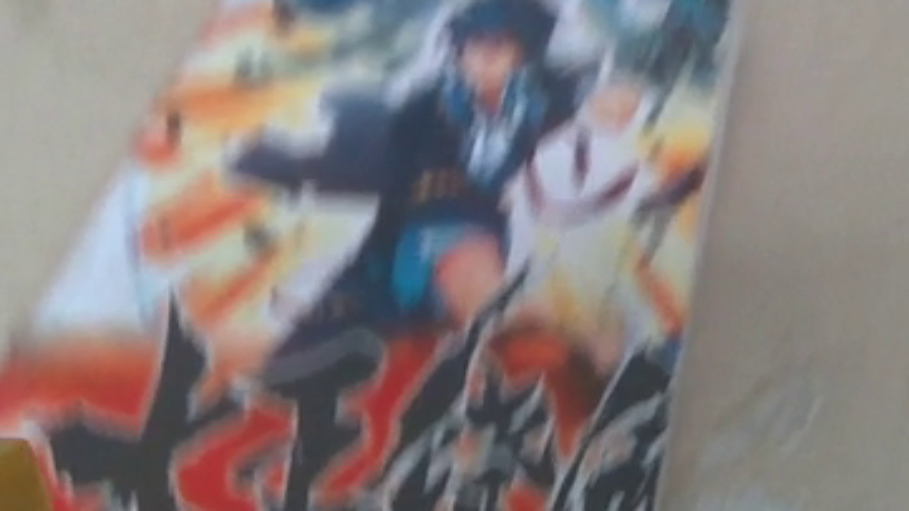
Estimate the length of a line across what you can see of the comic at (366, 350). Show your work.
True size: about 15.8 cm
Opposite edges: (17, 338), (676, 362)
Apparent size = sqrt((676 - 17)^2 + (362 - 338)^2) = 659 px
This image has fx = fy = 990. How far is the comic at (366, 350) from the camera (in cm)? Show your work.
Distance from the camera = focal length * true size / apparent size = 990 * 15.8 / 659 = 23.7 cm
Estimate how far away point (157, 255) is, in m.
0.25
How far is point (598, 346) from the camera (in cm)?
22.4
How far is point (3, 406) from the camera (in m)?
0.23
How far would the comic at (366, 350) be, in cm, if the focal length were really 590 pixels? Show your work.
Distance from the camera = focal length * true size / apparent size = 590 * 15.8 / 659 = 14.1 cm
